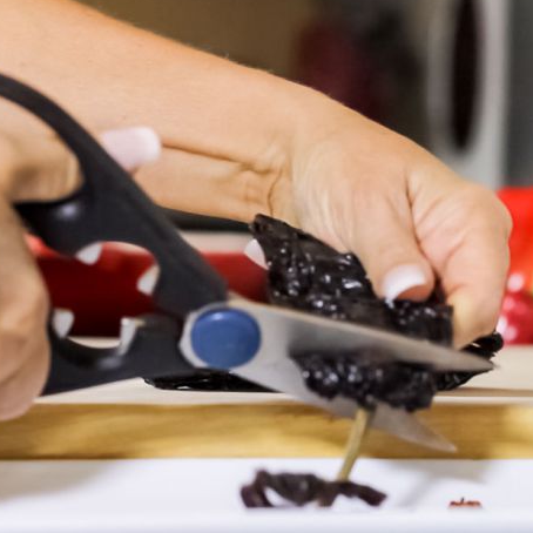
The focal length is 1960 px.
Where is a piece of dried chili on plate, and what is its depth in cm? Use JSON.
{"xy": [304, 490], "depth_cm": 62.0}
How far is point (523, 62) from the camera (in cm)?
149.9
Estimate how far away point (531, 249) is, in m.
1.154
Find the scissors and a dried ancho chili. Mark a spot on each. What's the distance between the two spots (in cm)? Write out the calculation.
Scissors: at (176, 287), depth ≈ 61.0 cm
Dried ancho chili: at (355, 303), depth ≈ 65.0 cm
Gap in the image plane ≈ 5.7 cm
Depth gap = 65.0 − 61.0 = 4.0 cm
Straight-line distance = √(gap in the image plane² + depth gap²) = √(5.7² + 4.0²) = 7.0 cm
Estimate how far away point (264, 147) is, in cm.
76.7
